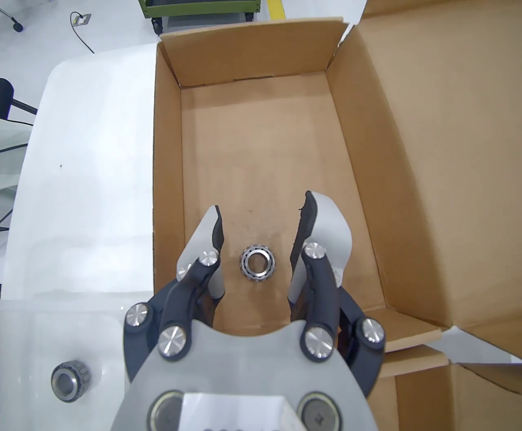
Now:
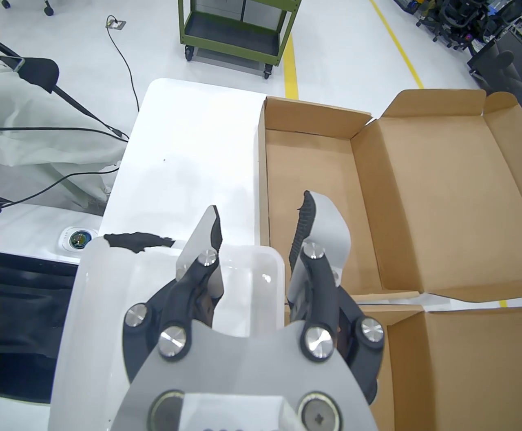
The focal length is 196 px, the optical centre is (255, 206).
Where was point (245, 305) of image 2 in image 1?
hidden
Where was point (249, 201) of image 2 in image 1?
hidden
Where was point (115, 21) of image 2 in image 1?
[80, 17]
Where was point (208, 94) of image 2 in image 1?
[116, 61]
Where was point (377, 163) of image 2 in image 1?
[364, 100]
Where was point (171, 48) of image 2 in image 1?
[140, 26]
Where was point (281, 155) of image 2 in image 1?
[217, 121]
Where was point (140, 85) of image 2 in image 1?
hidden
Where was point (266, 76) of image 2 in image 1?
hidden
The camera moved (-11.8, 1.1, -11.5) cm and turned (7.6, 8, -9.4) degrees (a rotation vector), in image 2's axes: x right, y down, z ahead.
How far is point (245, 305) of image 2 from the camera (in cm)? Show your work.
Same point in image 1: hidden, so can't triangulate
Depth by eye ≈ 26.5 cm
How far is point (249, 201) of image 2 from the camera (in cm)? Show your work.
Same point in image 1: hidden, so can't triangulate
Depth by eye ≈ 32.5 cm
